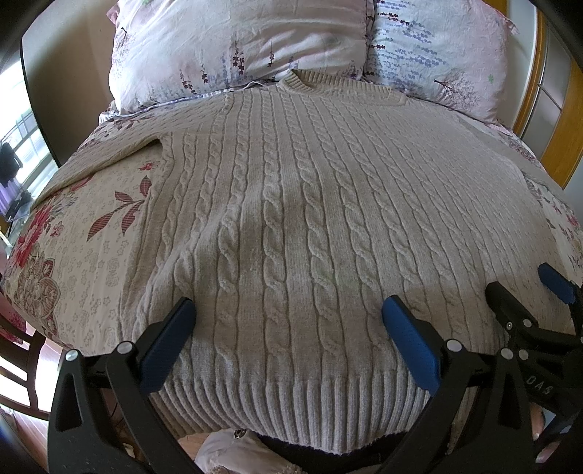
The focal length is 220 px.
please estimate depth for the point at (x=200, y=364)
~90 mm
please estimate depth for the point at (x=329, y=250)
~128 mm
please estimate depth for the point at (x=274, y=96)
~297 mm
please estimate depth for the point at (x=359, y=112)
~259 mm
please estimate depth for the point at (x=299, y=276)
~119 mm
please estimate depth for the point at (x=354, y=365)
~91 mm
